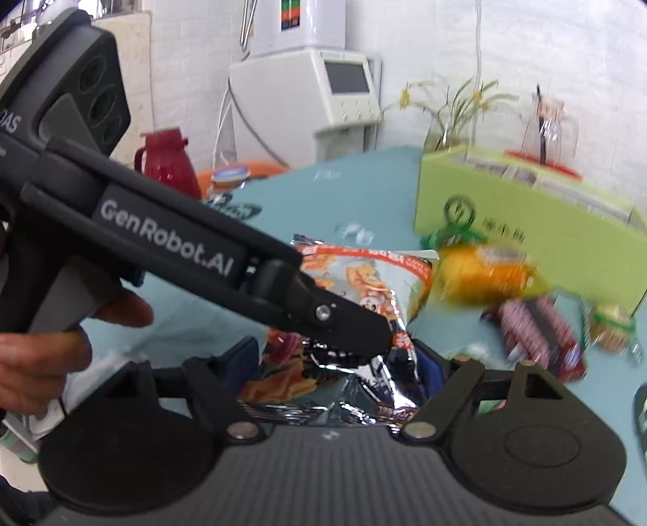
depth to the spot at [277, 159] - 33.5 inches
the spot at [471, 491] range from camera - 1.5 inches
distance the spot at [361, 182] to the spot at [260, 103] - 20.7 inches
